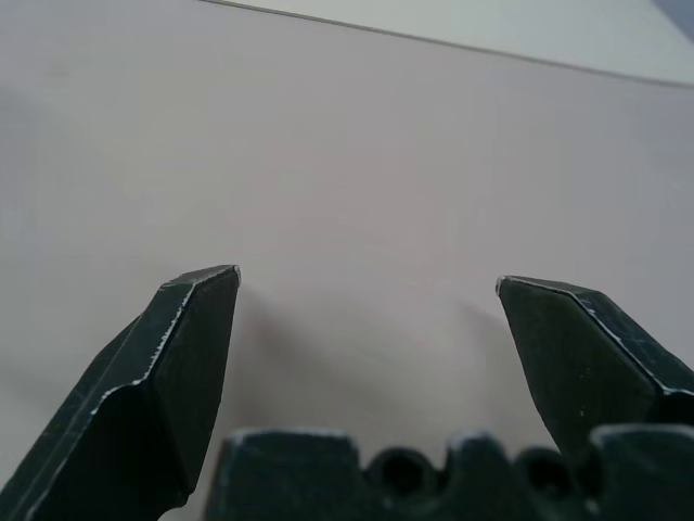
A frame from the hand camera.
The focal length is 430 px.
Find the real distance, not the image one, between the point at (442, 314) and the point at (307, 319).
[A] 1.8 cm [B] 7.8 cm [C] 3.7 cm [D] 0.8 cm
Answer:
[C]
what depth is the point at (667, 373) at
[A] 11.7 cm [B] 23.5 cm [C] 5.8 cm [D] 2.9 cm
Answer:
[C]
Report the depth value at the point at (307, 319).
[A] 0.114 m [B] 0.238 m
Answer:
[A]
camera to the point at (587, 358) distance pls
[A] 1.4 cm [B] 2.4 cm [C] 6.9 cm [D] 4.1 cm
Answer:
[C]
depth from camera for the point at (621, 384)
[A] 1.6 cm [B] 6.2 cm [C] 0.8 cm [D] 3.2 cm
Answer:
[B]
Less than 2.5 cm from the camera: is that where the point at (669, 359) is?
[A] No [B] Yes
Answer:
[A]
